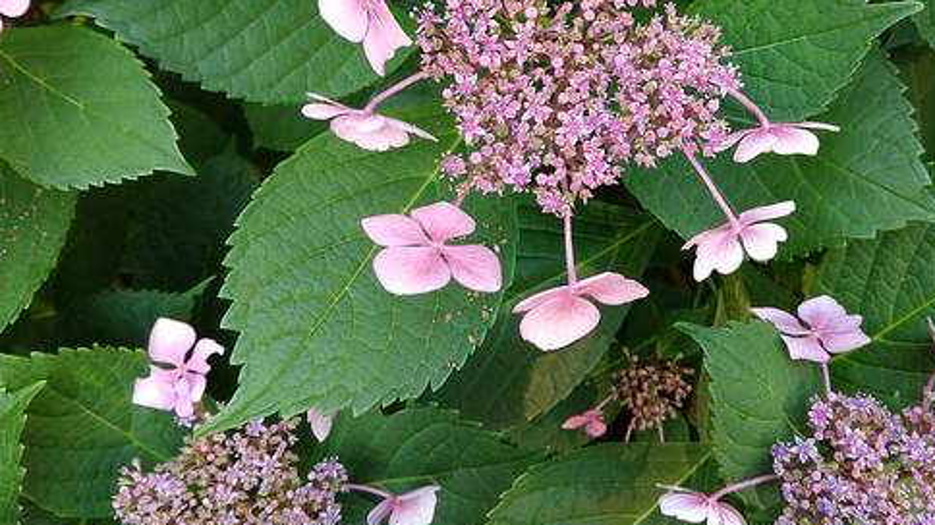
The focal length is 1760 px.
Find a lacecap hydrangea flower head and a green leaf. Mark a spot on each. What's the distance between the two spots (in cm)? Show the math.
Lacecap hydrangea flower head: pixel (555, 91), depth ~ 40.3 cm
Green leaf: pixel (339, 288), depth ~ 41.7 cm
Offset in the image plane ~ 6.9 cm
Depth offset = 41.7 - 40.3 = 1.4 cm
Straight-line distance = sqrt(offset in the image plane**2 + depth offset**2) = sqrt(6.9**2 + 1.4**2) = 7.0 cm
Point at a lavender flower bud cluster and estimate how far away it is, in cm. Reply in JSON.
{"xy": [572, 62], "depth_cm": 39.9}
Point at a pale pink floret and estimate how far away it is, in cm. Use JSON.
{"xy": [572, 309], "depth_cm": 40.5}
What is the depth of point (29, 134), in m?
0.465
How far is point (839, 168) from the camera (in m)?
0.440
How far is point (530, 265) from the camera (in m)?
0.491
